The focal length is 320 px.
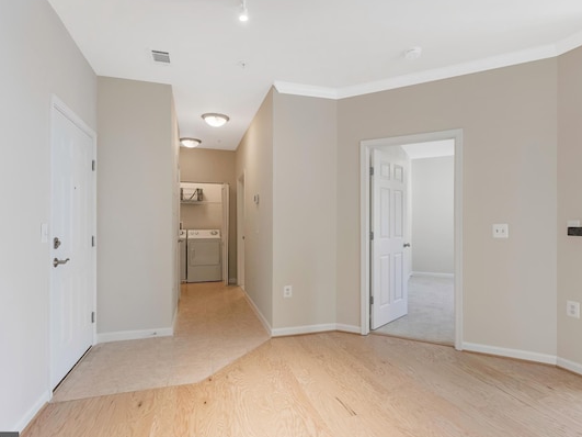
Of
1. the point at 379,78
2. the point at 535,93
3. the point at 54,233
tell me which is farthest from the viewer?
the point at 379,78

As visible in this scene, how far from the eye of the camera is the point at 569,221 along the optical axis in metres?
2.46

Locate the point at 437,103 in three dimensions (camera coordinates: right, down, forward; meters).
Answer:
(1.37, -1.07, 3.00)

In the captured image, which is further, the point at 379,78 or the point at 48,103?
the point at 379,78

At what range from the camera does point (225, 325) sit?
142 inches

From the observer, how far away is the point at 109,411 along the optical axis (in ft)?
6.40

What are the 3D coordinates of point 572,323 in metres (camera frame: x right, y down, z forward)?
(2.18, 0.81, 2.46)

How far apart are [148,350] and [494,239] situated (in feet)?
10.5

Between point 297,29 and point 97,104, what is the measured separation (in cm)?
204

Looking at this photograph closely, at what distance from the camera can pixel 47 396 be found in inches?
80.3

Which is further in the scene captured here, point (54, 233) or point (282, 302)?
point (282, 302)

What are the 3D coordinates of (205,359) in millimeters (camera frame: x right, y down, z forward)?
(-720, 1189, 2696)

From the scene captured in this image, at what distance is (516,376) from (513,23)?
2584 mm

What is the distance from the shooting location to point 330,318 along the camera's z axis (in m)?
3.41

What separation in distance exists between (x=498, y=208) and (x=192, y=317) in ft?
11.3

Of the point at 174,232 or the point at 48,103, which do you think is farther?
the point at 174,232

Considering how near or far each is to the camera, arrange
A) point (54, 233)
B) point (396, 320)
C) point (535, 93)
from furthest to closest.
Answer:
point (396, 320) → point (535, 93) → point (54, 233)

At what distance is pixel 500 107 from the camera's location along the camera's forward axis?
2.76 meters

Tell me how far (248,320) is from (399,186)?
7.92ft

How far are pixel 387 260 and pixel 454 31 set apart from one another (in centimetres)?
221

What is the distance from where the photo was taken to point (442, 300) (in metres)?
4.81

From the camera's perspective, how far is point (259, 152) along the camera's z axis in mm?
3934

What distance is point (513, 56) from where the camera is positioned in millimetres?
2691
